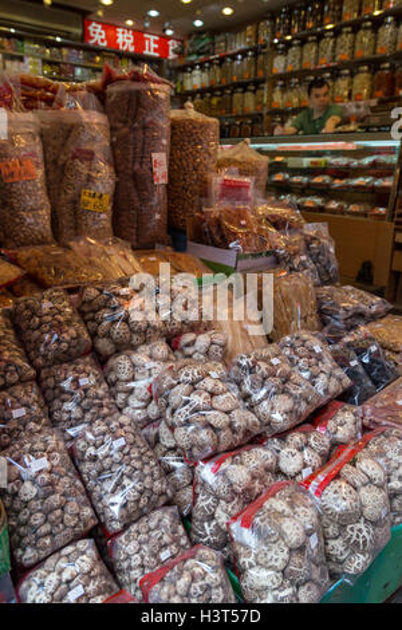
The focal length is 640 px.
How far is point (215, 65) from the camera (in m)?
6.74
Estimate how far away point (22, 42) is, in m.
5.45
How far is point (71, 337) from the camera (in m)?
1.79
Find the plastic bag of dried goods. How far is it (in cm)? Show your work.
Position in the image: (140, 156)
Edge pixels: (138, 69), (142, 245)
Size in pixels = sqrt((142 - 138)**2 + (245 - 69)**2) = 176 px
True size ~ 64.9 cm
Depth = focal length * true size / size in pixels = 640 * 64.9 / 176 = 236.0 cm
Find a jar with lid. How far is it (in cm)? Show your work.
Position in the image: (387, 38)
Edge pixels: (383, 54), (390, 16)
Size in pixels = sqrt((390 - 383)**2 + (54 - 16)**2) = 39 px
True size ~ 28.6 cm
Depth = focal length * true size / size in pixels = 640 * 28.6 / 39 = 469.3 cm
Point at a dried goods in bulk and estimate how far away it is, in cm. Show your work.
Position in the image: (280, 548)
Edge pixels: (272, 485), (286, 602)
Size in pixels = sqrt((286 - 272)**2 + (602 - 485)**2) = 118 px
True size ~ 27.2 cm
Depth = focal length * true size / size in pixels = 640 * 27.2 / 118 = 147.5 cm
